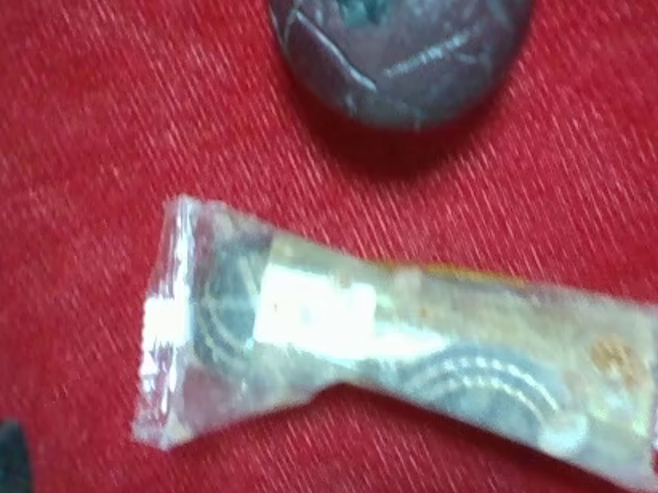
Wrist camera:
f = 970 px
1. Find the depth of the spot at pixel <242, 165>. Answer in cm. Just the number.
25.0
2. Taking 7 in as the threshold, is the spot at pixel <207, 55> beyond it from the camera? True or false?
true
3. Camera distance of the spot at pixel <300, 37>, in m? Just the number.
0.199
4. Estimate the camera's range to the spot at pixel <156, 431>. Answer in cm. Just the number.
22.7
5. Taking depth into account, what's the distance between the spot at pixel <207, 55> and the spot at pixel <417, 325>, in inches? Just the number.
3.4
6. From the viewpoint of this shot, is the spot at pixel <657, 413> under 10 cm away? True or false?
false
